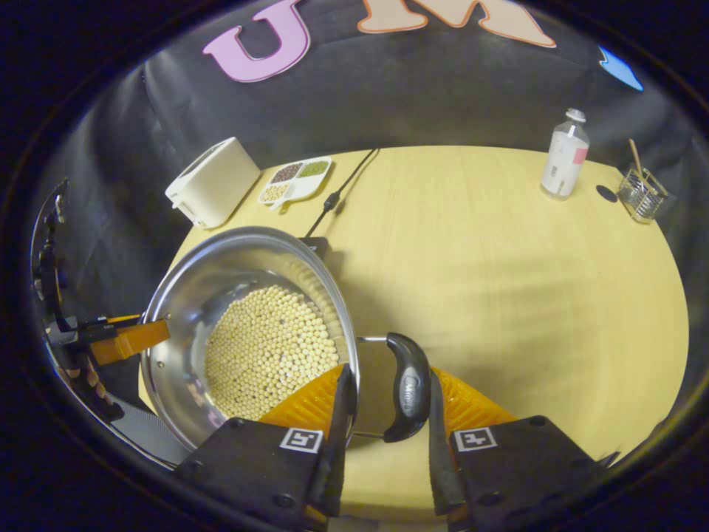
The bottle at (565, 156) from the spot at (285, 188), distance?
53.0 centimetres
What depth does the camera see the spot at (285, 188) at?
46.9 centimetres
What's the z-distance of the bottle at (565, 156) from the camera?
21.3 centimetres
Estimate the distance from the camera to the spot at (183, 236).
52.7 centimetres
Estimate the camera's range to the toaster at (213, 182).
43.1 centimetres
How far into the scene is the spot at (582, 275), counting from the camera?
21.5 centimetres
